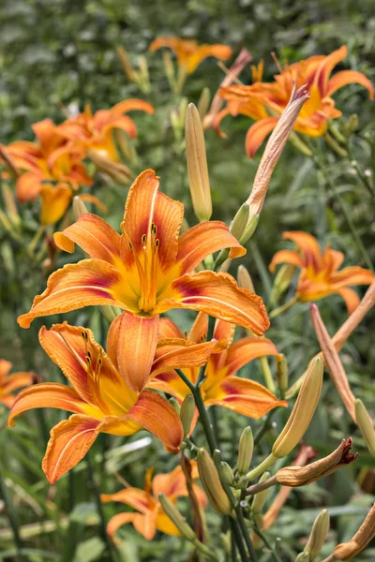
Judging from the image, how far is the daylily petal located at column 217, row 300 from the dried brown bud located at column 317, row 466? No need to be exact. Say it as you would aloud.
four inches
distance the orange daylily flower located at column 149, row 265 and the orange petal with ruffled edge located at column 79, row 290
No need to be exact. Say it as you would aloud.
two inches
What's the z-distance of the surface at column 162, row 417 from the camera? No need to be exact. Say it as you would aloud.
twenty-one inches
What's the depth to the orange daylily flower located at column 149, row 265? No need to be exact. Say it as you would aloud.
twenty-three inches
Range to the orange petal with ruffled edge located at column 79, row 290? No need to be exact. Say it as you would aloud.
twenty-one inches
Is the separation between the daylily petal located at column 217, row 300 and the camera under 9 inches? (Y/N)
N
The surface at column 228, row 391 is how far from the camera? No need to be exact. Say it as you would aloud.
twenty-four inches
